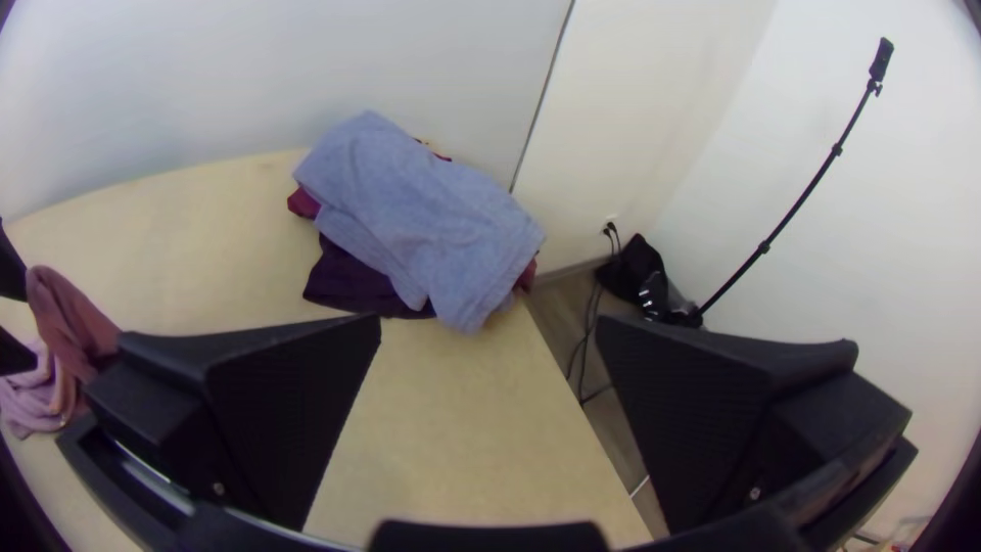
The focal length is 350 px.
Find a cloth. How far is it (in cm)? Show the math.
Pixel: (420, 215)
Endpoints: (373, 267), (461, 164)
Size in pixels = √((461 − 373)² + (267 − 164)²) = 135 px
Actual size ≈ 14.9 cm
Distance = focal length × actual size / size in pixels = 350 × 14.9 / 135 = 38.6 cm
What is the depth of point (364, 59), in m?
0.536
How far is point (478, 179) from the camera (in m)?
0.384
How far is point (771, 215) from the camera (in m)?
1.069
